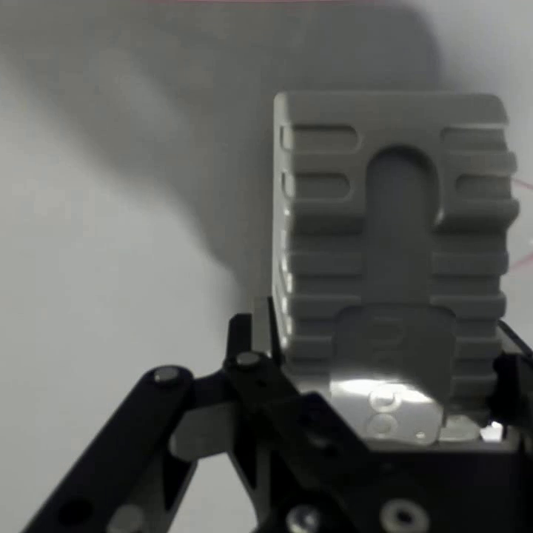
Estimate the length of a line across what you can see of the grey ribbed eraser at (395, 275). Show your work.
True size ≈ 7.0 cm
Opposite edges: (394, 377), (397, 92)
Apparent size = √((397 - 394)² + (377 - 92)²) = 285 px
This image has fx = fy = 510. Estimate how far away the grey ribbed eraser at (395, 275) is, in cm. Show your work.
Depth = focal length · true size / apparent size = 510 · 7.0 / 285 = 12.5 cm
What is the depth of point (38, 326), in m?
0.196
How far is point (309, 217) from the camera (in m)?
0.118
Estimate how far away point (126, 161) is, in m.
0.175
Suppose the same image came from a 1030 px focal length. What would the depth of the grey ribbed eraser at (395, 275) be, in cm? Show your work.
Depth = focal length · true size / apparent size = 1030 · 7.0 / 285 = 25.3 cm
